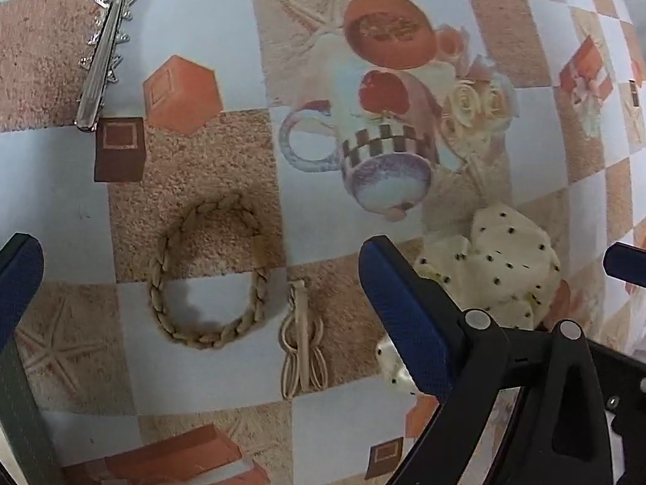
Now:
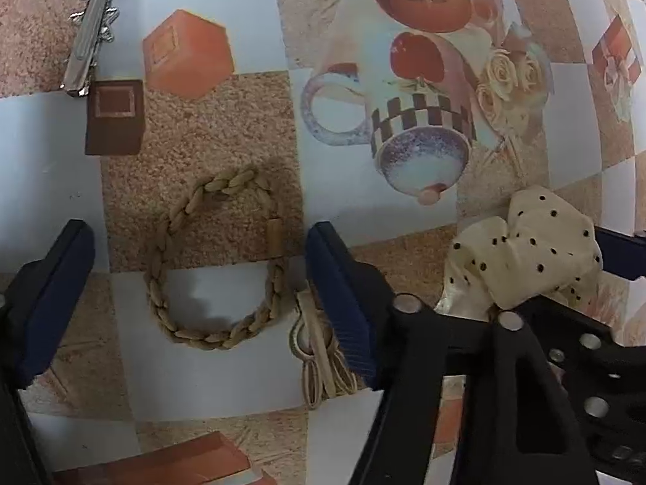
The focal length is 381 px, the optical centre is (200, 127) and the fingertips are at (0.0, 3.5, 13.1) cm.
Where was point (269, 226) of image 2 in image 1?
[253, 242]
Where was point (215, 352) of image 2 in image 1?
[208, 351]
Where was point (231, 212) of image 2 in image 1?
[220, 230]
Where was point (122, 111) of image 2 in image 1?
[126, 144]
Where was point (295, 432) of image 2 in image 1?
[281, 424]
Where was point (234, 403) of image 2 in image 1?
[225, 397]
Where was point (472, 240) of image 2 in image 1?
[436, 255]
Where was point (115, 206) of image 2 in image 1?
[120, 225]
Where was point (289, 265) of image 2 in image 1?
[271, 275]
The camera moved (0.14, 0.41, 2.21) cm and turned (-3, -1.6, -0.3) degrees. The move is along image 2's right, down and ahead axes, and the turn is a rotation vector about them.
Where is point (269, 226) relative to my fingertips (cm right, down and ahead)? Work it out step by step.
Match in image 1: (253, 242)
Lens distortion: small
Without the rotation = (253, 242) rotated by (3, 1.6, 0.3) degrees = (263, 221)
Shift in x = 263 − 269 = -6 px, too small to triangulate
Depth ≈ 12.1 cm
Right of the camera = (x − centre x) × depth ÷ focal length = (269 − 200) × 12.1 ÷ 381 = 2.2 cm
Down from the camera = (y − centre y) × depth ÷ focal length = (226 − 127) × 12.1 ÷ 381 = 3.1 cm
Offset = (right, down, depth) − fingertips = (2.2, 3.1, 12.1) − (0.0, 3.5, 13.1) = (2.2, -0.4, -1.0) cm
Between the fingers? maybe
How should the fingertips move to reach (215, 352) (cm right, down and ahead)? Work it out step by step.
Match in image 1: (208, 351)
Lens distortion: too large to triangulate
Depth ≈ 11.6 cm
Right of the camera ≈ 0.5 cm
Down from the camera ≈ 7.8 cm
Offset = (right, down, depth) − fingertips = (0.5, 7.8, 11.6) − (0.0, 3.5, 13.1) = (0.5, 4.3, -1.5) cm
Between the fingers? no
